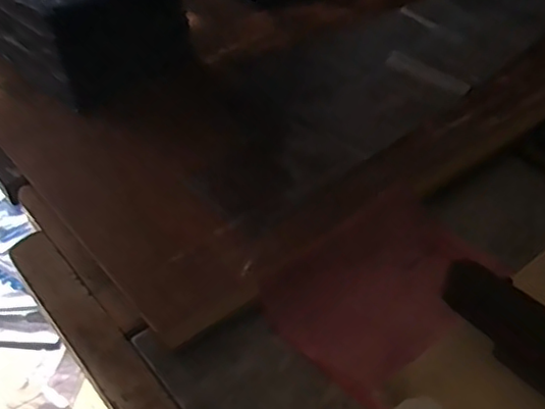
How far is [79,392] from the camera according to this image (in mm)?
1485

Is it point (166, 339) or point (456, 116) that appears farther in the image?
point (456, 116)

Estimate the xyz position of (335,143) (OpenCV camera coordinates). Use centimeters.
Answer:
(6.2, -5.9, 62.6)

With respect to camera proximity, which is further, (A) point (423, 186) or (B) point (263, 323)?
(A) point (423, 186)

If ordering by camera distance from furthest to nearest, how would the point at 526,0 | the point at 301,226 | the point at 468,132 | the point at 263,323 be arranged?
the point at 526,0 → the point at 468,132 → the point at 301,226 → the point at 263,323

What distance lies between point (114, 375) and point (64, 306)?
3.19 inches

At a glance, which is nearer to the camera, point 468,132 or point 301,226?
point 301,226

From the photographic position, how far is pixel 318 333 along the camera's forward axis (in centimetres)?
46.6

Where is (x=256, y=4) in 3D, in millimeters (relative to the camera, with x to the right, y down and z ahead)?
(-22, -266, 857)

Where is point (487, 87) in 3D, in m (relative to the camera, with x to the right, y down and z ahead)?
(0.229, -0.124, 0.679)

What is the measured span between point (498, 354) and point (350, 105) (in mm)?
320

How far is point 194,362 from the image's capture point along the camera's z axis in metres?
0.450

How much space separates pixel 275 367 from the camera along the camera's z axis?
0.446 m

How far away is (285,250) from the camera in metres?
0.515

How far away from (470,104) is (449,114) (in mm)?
28

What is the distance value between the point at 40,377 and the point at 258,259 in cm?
120.0

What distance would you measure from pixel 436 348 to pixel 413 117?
267 millimetres

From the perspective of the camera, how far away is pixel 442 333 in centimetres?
46.5

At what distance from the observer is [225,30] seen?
2.628 ft

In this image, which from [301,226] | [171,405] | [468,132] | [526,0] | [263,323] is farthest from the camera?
[526,0]

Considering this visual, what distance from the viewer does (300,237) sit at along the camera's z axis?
524 millimetres

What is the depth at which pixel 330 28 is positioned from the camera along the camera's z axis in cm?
83.4
